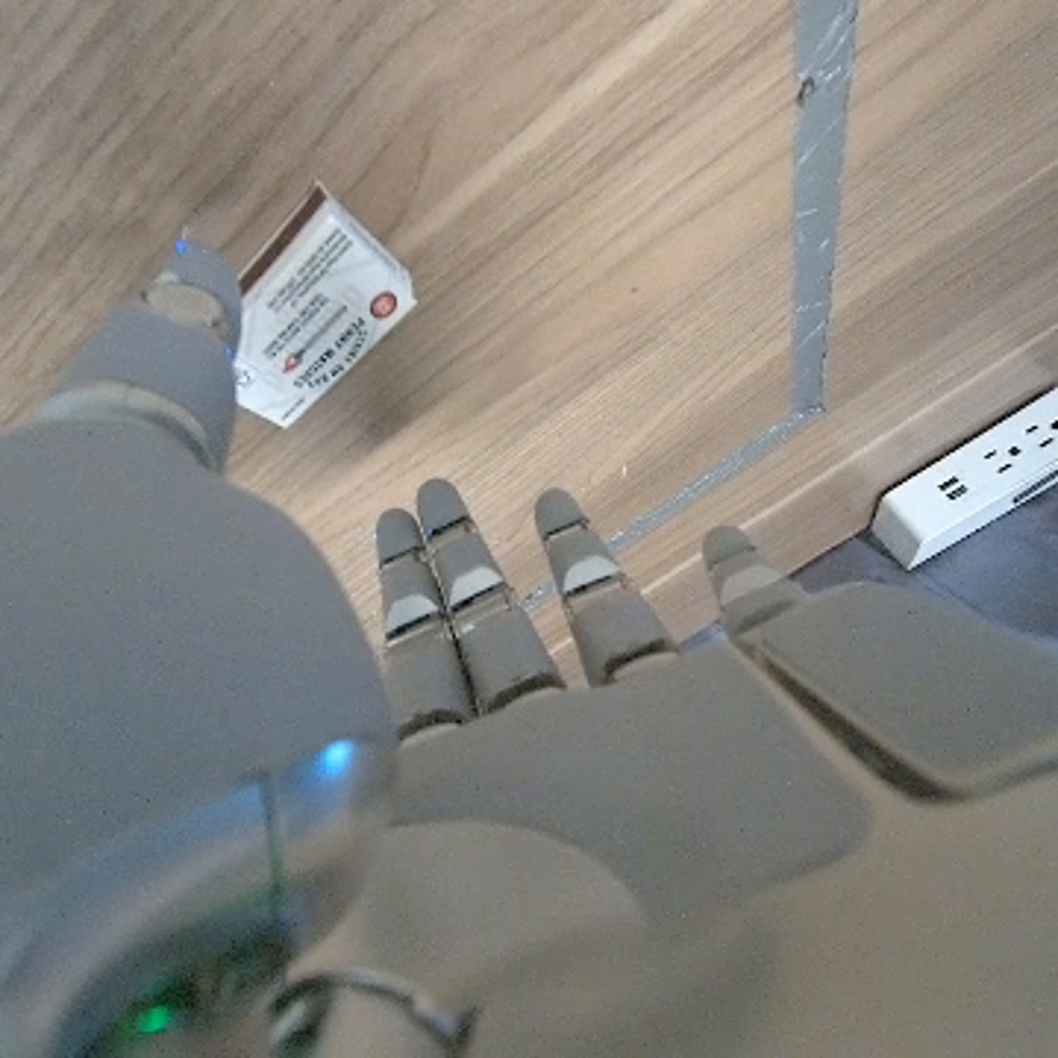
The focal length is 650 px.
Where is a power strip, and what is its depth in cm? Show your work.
Position in the image: (1035, 445)
Opposite edges: (969, 443), (1010, 511)
Span in the image = √((1010 − 969)² + (511 − 443)²) = 79 px
Actual span ≈ 5.9 cm
Depth = focal length × actual span / span in the image = 650 × 5.9 / 79 = 48.5 cm
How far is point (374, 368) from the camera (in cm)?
21.2
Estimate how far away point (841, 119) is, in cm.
21.2
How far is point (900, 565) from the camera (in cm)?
54.8
